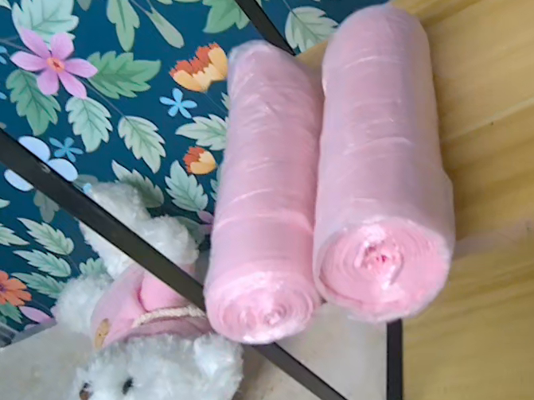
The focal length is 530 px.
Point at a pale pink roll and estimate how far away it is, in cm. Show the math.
Pixel: (387, 190)
Endpoints: (320, 160), (442, 166)
Size in the image = √((442 − 320)² + (166 − 160)²) = 122 px
True size ≈ 4.4 cm
Distance = focal length × true size / size in the image = 530 × 4.4 / 122 = 19.1 cm
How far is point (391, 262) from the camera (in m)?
0.176
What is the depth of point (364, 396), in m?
0.397
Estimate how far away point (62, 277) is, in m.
0.742
